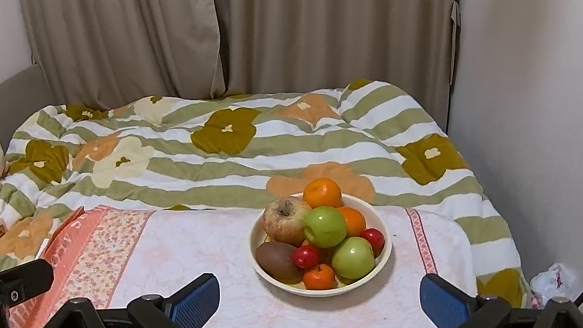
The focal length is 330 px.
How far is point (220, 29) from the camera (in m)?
1.228
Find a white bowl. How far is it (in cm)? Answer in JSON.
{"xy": [373, 219], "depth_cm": 49.0}
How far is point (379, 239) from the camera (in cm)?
43.8
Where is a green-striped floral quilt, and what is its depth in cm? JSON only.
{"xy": [244, 150], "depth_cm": 103.8}
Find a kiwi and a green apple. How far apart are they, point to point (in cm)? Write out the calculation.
Kiwi: pixel (273, 257), depth ≈ 41.7 cm
Green apple: pixel (325, 227), depth ≈ 40.3 cm
Offset in the image plane ≈ 7.7 cm
Depth offset = 41.7 - 40.3 = 1.4 cm
Distance = √(offset in the image plane² + depth offset²) = √(7.7² + 1.4²) = 7.8 cm
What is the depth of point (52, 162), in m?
0.993
